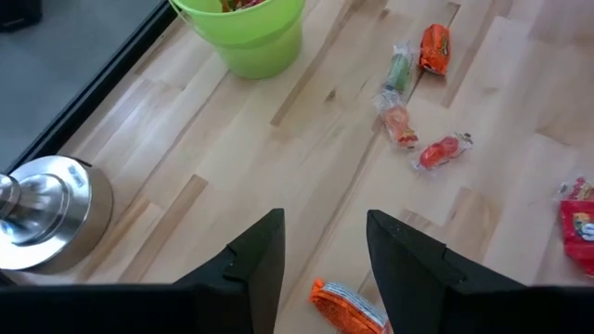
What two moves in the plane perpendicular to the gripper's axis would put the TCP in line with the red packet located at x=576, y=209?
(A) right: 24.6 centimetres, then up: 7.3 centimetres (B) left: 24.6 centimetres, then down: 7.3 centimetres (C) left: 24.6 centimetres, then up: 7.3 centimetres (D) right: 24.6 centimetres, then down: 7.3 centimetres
(D)
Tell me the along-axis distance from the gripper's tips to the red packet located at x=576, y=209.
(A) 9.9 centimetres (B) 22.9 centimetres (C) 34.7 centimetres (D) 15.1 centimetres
(D)
